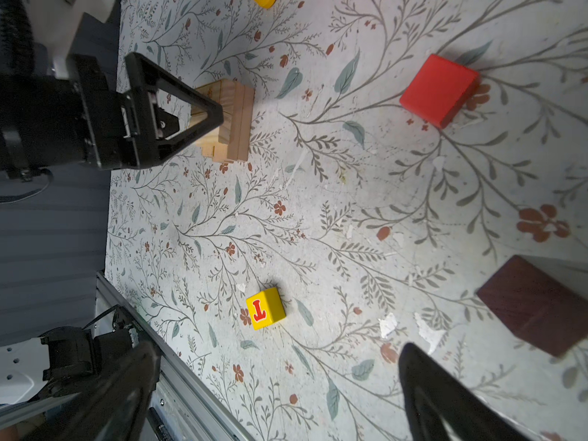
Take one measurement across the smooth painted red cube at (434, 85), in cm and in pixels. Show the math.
True size ≈ 3.2 cm
Edge pixels: (417, 74), (462, 104)
Size in the image = √((462 - 417)² + (104 - 74)²) = 54 px
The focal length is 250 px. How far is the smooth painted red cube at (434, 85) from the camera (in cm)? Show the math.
Depth = focal length × true size / size in the image = 250 × 3.2 / 54 = 14.8 cm
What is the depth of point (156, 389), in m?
0.41
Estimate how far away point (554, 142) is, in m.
0.13
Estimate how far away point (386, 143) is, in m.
0.18
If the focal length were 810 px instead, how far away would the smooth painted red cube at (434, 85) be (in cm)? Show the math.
Depth = focal length × true size / size in the image = 810 × 3.2 / 54 = 48.0 cm
